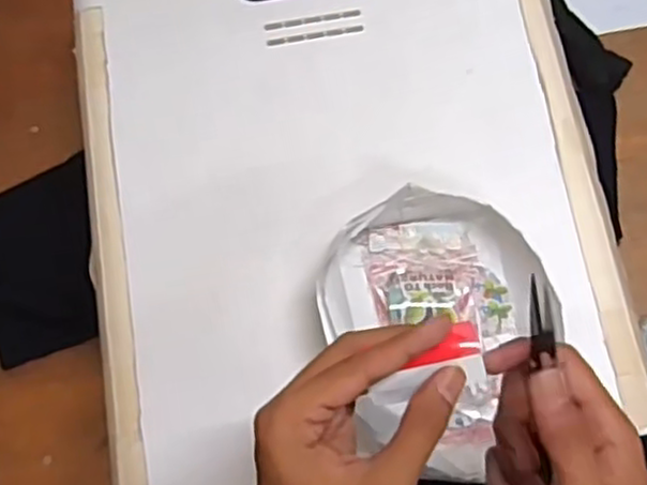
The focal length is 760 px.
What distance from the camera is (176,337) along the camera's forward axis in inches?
22.68

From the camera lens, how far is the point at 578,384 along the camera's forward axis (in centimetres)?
37.4

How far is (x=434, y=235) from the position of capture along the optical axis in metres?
0.575

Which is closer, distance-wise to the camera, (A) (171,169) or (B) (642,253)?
(A) (171,169)

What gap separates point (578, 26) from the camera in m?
0.785

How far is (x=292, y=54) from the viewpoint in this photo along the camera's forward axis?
0.630 m

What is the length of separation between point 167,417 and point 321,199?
202mm

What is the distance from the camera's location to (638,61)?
778 millimetres

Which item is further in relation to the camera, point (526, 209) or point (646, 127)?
point (646, 127)

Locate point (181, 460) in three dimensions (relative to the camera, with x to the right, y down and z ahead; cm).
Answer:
(-10.3, 15.9, 55.5)

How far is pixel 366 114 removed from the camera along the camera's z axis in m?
0.613

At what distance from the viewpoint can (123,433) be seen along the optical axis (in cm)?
55.5

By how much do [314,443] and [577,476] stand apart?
12.0 centimetres

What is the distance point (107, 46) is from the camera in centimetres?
64.3

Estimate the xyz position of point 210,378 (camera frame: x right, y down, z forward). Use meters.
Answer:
(-0.085, 0.102, 0.572)

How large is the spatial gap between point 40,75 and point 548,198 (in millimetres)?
565

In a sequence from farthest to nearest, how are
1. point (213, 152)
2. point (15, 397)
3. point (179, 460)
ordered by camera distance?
point (15, 397) > point (213, 152) > point (179, 460)

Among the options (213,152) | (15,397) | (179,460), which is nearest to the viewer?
(179,460)

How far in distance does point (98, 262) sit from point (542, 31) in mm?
411

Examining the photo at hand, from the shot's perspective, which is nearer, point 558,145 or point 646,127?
point 558,145

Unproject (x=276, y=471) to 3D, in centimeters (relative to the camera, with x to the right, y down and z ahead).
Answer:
(-2.1, 10.2, 34.0)

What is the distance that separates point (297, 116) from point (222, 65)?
0.079 metres

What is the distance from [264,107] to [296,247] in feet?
0.401
